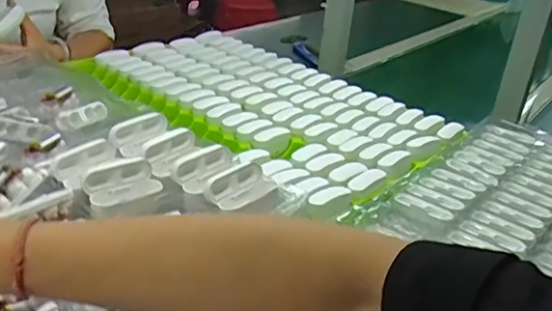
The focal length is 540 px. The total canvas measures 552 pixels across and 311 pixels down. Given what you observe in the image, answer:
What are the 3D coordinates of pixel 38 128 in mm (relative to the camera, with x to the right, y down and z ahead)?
(-253, -28, 578)

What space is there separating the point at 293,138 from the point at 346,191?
0.164 metres

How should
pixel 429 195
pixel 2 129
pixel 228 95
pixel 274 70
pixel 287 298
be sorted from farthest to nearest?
pixel 274 70, pixel 228 95, pixel 429 195, pixel 2 129, pixel 287 298

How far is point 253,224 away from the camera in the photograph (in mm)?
280

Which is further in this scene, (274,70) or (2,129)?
(274,70)

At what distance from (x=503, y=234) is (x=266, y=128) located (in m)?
0.341

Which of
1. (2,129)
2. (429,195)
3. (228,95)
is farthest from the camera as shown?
(228,95)

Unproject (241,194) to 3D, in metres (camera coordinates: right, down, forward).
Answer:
(-0.031, 0.035, 0.494)

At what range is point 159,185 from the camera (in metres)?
0.494

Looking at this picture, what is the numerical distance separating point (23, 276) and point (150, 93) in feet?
1.911

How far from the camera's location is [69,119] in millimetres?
602

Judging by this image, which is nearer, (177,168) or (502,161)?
(177,168)

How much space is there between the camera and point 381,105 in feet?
2.902

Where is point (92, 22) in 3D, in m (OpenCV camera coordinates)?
(-0.347, -0.250, 1.028)

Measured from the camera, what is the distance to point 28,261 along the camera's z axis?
283 mm

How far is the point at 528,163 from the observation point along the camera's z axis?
714mm

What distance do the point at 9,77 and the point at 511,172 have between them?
0.629 m

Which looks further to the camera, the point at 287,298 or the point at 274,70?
the point at 274,70

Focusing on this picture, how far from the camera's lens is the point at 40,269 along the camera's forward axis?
0.283 metres

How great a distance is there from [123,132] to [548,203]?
1.564ft

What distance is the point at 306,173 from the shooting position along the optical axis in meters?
0.670

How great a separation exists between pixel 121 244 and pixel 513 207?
0.472 m

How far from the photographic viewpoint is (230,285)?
0.929ft
